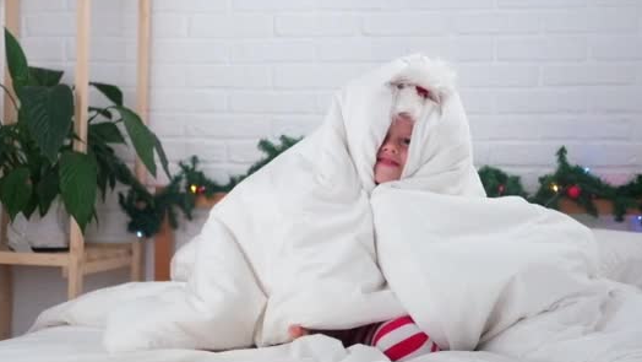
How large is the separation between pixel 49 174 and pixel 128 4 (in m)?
0.77

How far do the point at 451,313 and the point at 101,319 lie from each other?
87 cm

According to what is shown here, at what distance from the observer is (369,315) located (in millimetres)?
1756

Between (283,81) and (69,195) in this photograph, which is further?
(283,81)

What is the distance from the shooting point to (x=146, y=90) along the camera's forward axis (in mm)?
2991

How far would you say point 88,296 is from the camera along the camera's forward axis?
7.23 ft

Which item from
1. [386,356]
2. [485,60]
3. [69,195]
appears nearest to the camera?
[386,356]

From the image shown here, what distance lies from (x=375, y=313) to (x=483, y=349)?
24 centimetres

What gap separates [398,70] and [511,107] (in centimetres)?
97

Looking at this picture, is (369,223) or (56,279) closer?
(369,223)

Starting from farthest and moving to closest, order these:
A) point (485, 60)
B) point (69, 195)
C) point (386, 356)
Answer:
point (485, 60), point (69, 195), point (386, 356)

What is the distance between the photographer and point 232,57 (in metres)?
2.99

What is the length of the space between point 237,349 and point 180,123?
137cm

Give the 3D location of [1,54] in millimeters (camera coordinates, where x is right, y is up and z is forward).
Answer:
(-1133, 448, 3099)

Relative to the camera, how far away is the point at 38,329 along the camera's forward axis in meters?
2.21

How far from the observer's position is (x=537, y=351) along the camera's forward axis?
1.66 metres

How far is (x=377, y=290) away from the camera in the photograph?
1.83 meters

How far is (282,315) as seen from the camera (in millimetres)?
1767

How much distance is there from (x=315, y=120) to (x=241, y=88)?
28 centimetres

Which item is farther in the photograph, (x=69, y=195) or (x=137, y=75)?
(x=137, y=75)

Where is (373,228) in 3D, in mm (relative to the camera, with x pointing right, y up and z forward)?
(112, -103, 1896)

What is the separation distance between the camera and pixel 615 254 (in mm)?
2435

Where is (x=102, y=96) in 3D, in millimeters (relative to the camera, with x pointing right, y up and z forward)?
(-767, 296, 3066)
